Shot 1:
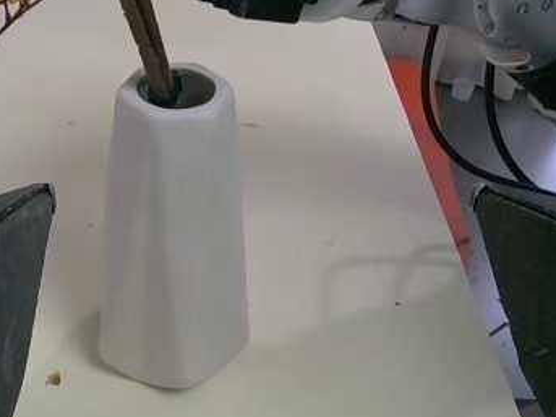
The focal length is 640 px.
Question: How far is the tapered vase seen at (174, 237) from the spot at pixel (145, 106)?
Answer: about 5.7 centimetres

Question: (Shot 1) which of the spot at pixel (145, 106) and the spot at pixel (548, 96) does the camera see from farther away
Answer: the spot at pixel (548, 96)

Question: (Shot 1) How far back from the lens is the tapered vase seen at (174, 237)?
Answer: about 25.5 centimetres

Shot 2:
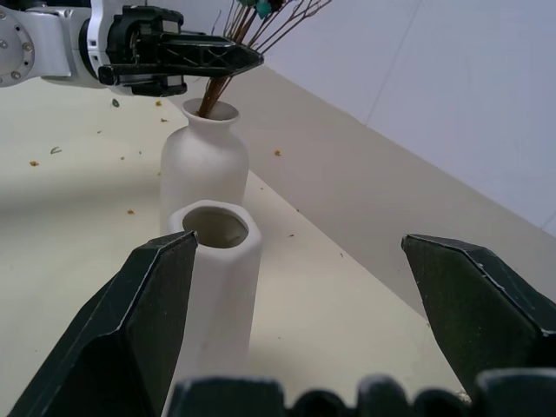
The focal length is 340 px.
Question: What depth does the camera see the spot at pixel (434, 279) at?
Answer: about 8.8 centimetres

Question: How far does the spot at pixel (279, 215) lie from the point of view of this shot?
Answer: about 42.9 centimetres

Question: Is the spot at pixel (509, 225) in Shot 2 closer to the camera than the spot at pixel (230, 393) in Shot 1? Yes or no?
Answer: no

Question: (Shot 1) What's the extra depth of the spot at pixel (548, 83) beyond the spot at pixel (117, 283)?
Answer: about 4.6 centimetres

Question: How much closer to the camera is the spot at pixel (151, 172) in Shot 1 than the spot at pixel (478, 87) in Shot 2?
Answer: 30.8 centimetres

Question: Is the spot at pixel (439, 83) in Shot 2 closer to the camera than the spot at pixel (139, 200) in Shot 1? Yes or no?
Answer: no

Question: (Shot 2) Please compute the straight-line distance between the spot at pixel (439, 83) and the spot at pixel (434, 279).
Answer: about 60.1 centimetres

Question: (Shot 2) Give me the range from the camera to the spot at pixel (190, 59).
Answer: about 23.9 centimetres

